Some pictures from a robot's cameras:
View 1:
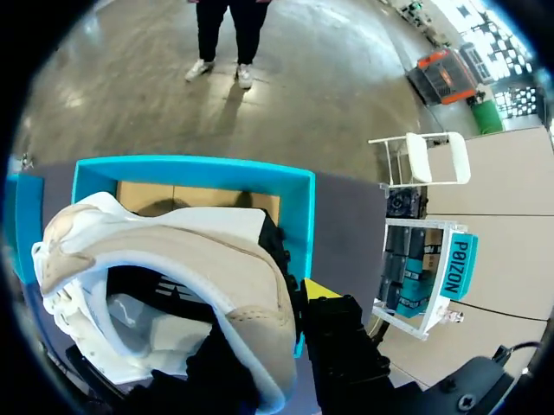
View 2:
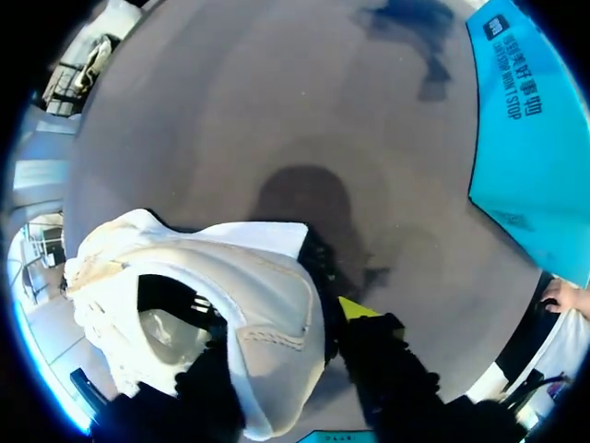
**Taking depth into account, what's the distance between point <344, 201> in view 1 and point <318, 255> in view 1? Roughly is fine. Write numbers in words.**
Fourteen centimetres.

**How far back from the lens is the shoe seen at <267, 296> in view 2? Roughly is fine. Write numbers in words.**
Seven centimetres.

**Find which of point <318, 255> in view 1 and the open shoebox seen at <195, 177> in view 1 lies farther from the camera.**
Point <318, 255> in view 1.

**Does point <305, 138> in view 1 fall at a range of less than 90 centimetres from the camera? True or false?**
False.

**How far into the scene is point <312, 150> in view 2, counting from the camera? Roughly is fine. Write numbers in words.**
Thirteen centimetres.

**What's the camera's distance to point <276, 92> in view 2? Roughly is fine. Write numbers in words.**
Thirteen centimetres.

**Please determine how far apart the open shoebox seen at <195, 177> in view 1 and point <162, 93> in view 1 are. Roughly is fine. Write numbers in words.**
One hundred thirty centimetres.

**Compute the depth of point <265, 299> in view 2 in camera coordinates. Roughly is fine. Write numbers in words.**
Seven centimetres.

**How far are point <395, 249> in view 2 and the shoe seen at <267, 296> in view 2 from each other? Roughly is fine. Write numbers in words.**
Eleven centimetres.

